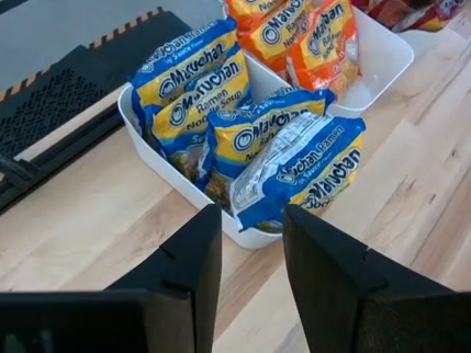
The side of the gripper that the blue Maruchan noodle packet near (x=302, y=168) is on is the right.
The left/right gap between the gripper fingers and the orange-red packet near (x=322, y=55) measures 98 millimetres right.
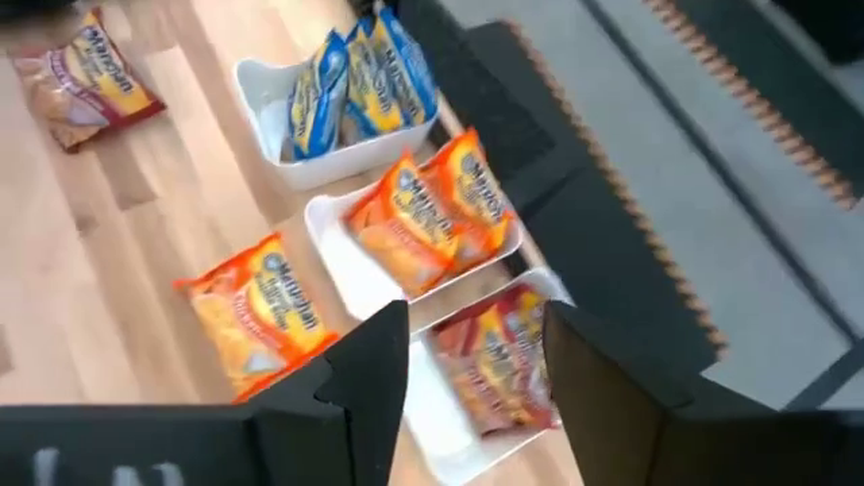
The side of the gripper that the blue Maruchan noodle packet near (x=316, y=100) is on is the left.
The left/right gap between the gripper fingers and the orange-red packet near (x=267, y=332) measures 181 millimetres left.
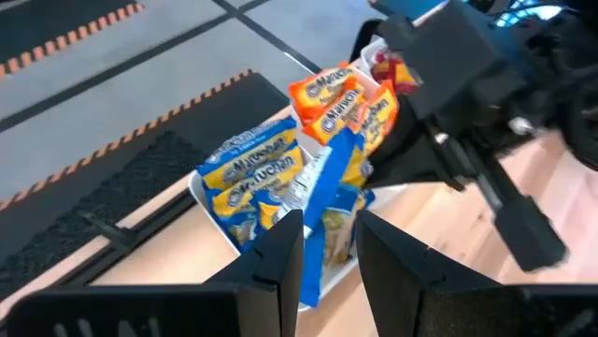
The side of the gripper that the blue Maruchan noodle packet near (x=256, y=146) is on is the left.
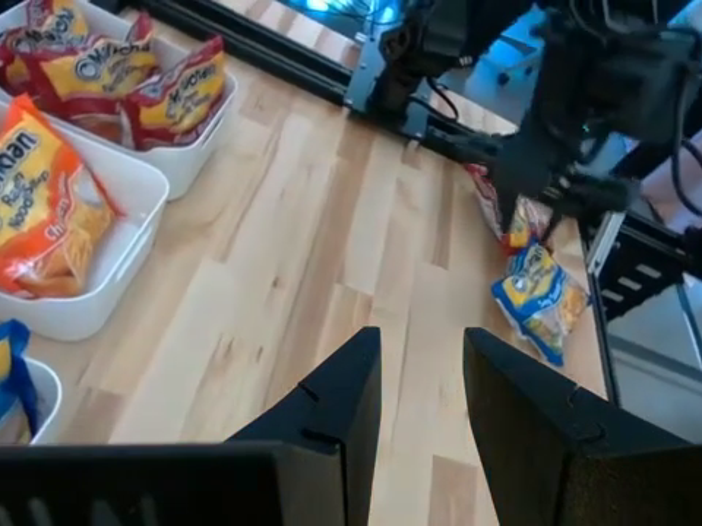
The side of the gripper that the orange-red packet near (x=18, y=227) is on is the left.
